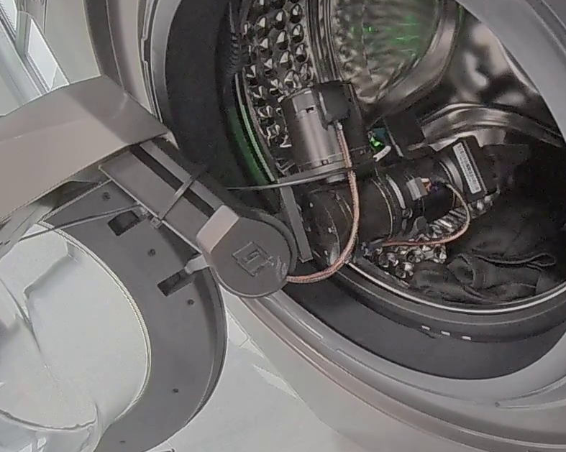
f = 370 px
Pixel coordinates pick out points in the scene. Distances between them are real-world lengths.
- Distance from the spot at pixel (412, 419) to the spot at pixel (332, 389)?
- 0.125 metres
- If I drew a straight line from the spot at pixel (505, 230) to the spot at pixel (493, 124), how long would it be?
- 0.128 metres
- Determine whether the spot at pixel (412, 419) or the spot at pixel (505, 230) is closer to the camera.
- the spot at pixel (412, 419)
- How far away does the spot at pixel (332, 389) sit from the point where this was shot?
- 0.405 metres
